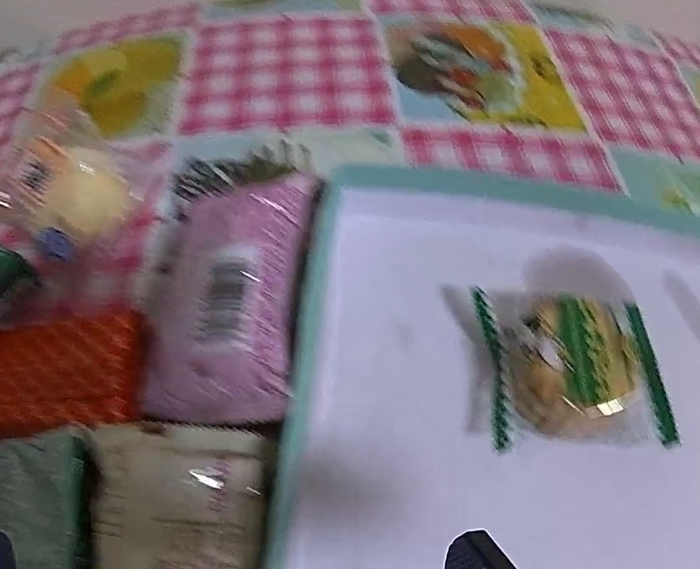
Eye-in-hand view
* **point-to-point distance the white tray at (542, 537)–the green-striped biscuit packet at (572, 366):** 2.3 inches
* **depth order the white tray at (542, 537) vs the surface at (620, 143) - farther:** The surface at (620, 143)
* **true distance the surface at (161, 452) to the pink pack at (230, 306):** 2.1 inches
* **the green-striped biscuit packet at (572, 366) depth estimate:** 6.8 inches
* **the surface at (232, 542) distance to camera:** 5.6 inches
